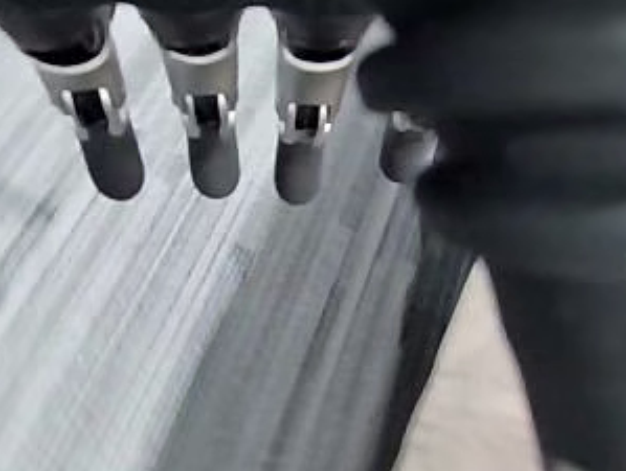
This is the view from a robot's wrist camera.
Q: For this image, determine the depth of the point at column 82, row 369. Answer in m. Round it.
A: That's 0.48 meters.
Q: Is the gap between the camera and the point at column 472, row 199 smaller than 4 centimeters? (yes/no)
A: No.
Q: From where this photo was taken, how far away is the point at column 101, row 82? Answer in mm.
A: About 129 millimeters.
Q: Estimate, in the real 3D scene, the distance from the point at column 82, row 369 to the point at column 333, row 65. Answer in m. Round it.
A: ~0.41 meters
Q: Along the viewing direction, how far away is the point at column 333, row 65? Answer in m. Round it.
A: The camera is 0.14 meters from the point at column 333, row 65.
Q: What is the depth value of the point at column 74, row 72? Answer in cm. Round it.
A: Around 12 centimeters.
